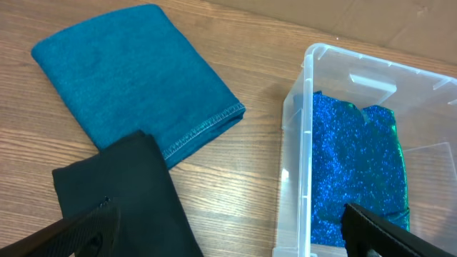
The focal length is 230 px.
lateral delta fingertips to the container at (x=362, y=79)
224 mm to the right
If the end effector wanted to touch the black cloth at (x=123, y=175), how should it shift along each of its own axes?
132 mm to the left; 106 mm down; 162 mm forward
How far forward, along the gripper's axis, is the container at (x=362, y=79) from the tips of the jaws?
~315 mm
